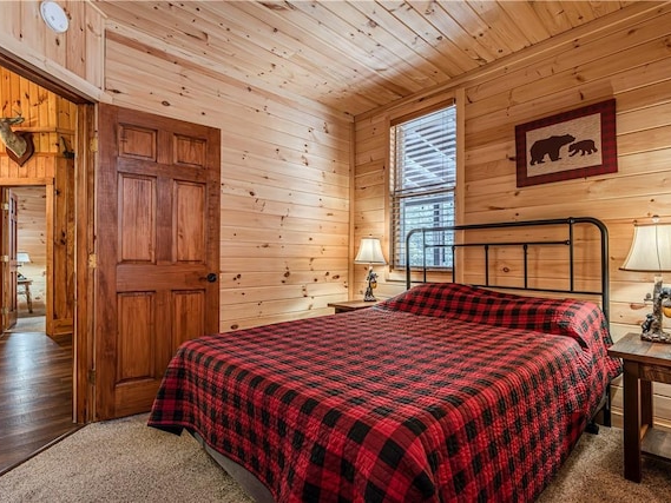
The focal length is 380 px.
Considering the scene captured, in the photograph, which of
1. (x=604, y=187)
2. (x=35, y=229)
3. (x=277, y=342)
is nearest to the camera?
(x=277, y=342)

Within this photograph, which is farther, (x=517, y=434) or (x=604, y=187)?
(x=604, y=187)

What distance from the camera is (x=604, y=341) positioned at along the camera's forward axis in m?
2.17

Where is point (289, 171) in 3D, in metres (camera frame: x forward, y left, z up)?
(3.57, 0.43, 0.76)

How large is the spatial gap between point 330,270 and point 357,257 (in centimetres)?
48

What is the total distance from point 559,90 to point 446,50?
849 mm

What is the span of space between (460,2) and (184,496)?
3040 mm

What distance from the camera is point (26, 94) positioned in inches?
184

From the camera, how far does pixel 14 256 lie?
5.68 m

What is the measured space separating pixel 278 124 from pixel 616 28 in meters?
2.58

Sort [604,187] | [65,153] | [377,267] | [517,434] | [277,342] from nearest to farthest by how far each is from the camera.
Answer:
[517,434]
[277,342]
[604,187]
[377,267]
[65,153]

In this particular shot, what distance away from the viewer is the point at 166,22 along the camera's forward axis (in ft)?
8.39

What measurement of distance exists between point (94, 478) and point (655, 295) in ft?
9.83

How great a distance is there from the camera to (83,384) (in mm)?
2513

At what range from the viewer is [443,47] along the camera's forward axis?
2746 mm

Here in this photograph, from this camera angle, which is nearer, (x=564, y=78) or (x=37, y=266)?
(x=564, y=78)

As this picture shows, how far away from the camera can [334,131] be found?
156 inches

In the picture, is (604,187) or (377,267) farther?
(377,267)

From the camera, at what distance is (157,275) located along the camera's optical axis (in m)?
2.71

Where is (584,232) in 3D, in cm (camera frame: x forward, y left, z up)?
(247, -166, 13)

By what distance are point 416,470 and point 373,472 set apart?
0.35ft

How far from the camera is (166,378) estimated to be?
6.14 ft

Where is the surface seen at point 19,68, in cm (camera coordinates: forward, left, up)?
(206, 168, 98)
